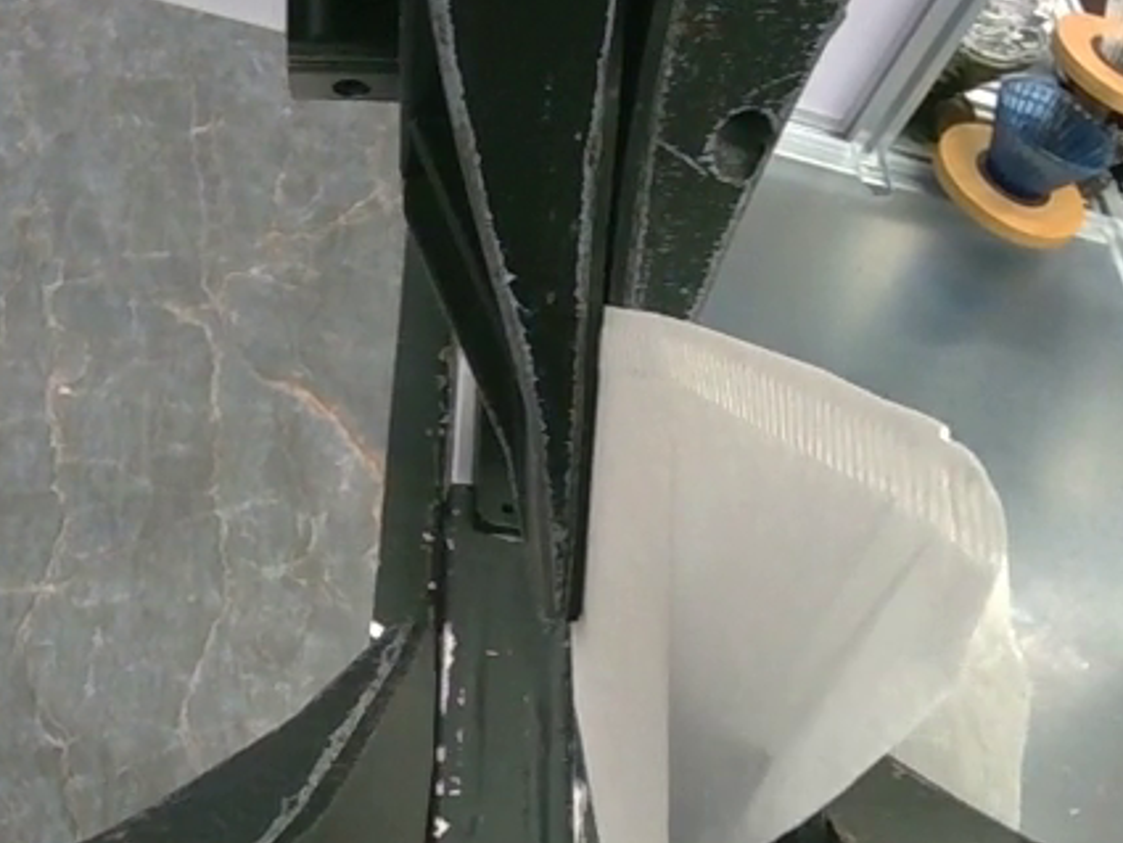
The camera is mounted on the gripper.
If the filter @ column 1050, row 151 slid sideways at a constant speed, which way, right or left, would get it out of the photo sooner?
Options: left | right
right
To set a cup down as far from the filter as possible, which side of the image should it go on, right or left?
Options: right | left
left
